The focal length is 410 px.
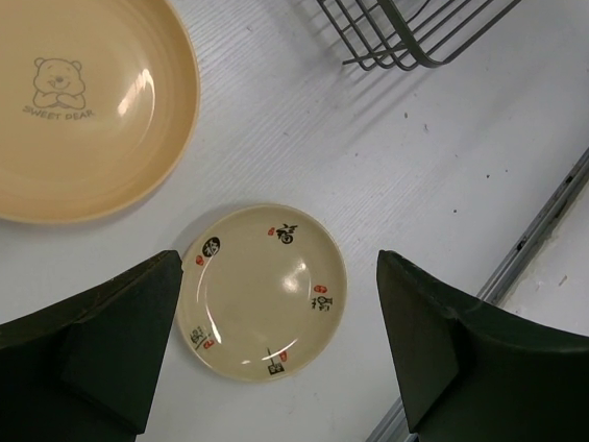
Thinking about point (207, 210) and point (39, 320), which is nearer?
point (39, 320)

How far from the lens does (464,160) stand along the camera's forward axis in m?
0.44

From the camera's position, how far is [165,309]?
0.13m

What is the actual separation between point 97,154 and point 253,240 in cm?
14.1

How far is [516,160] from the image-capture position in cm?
47.1

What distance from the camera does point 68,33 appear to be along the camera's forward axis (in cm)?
29.1

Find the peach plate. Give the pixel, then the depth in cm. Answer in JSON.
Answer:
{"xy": [59, 84], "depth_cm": 29.1}

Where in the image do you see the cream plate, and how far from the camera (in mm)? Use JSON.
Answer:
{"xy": [262, 291], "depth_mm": 360}

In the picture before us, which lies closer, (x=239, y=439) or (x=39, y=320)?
(x=39, y=320)

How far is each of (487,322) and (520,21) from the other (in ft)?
1.67

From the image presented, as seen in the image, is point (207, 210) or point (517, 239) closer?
point (207, 210)

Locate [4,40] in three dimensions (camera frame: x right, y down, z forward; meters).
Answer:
(-0.200, -0.125, 0.276)

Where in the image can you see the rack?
[414,23]

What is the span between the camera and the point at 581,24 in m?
0.50

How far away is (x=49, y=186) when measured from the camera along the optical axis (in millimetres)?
289

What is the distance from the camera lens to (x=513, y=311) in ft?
1.56

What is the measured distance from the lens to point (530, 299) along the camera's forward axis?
0.48m

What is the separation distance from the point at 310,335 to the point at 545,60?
42.6cm

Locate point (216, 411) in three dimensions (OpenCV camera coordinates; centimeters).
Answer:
(-6.7, 16.3, 35.0)

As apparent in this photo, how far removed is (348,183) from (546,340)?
0.33m
